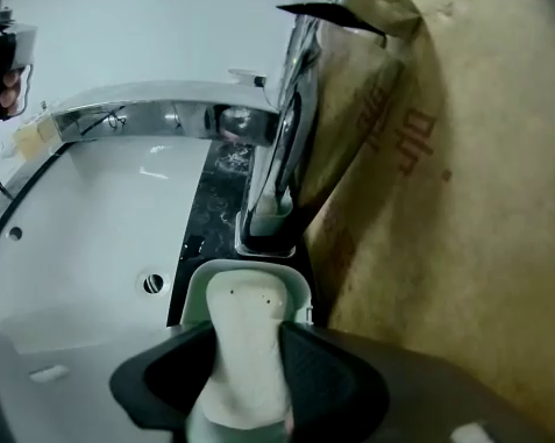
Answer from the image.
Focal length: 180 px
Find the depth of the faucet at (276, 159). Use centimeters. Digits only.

8.4

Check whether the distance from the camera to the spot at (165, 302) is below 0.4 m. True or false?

true

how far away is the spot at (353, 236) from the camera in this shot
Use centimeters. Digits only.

10.2

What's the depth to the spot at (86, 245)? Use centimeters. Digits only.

20.6

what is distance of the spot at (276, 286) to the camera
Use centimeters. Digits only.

10.5

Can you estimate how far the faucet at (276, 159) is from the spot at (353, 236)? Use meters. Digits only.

0.061

